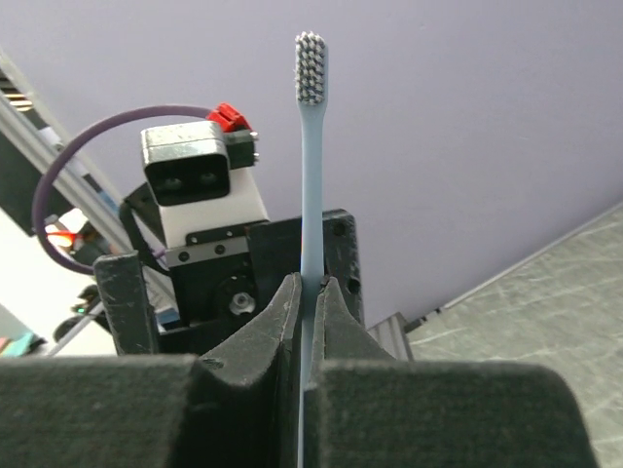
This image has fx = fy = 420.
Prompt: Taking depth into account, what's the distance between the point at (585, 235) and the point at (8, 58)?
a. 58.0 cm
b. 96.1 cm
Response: b

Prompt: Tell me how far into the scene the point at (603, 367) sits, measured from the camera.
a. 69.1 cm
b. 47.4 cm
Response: b

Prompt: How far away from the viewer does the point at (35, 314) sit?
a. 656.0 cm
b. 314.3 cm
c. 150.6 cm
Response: b

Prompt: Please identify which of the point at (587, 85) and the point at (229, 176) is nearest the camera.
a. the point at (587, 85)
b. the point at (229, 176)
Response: b

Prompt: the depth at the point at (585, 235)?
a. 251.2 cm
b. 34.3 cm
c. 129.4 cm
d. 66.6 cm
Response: d

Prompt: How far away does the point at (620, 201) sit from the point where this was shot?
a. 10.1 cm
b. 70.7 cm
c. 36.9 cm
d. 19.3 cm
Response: b

